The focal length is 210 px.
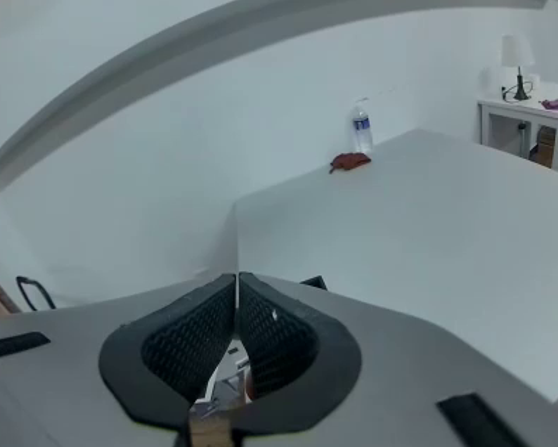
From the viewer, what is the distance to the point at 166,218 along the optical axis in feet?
2.867

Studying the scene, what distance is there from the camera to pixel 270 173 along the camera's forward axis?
87.6 cm

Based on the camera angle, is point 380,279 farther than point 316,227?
No

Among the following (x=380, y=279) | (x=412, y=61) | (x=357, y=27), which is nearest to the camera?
(x=380, y=279)

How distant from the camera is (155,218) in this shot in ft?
2.827

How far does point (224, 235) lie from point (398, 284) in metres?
0.754

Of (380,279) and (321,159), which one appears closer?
(380,279)

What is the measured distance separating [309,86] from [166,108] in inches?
21.97

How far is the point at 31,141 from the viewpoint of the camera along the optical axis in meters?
0.491

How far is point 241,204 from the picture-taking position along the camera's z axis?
0.865m

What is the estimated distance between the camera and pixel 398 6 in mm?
584

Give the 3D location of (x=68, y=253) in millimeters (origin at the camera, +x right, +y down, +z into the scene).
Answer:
(-1156, 249, 862)

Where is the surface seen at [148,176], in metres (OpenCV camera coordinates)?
(-0.530, -0.176, 0.745)

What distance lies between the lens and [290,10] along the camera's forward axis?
1.758 feet

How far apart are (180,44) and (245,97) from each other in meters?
0.308

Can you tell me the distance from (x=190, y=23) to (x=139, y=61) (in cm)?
23.9

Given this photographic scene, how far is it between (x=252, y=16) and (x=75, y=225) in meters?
1.257

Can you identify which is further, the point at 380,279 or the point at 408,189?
the point at 408,189

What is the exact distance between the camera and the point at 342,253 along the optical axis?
54.1 centimetres

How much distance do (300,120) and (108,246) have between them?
110.7 cm

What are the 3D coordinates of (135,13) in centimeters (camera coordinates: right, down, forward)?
(-38.8, -59.2, 32.4)

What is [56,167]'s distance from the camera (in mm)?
602

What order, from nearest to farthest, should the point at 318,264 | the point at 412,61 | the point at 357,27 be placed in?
1. the point at 318,264
2. the point at 357,27
3. the point at 412,61
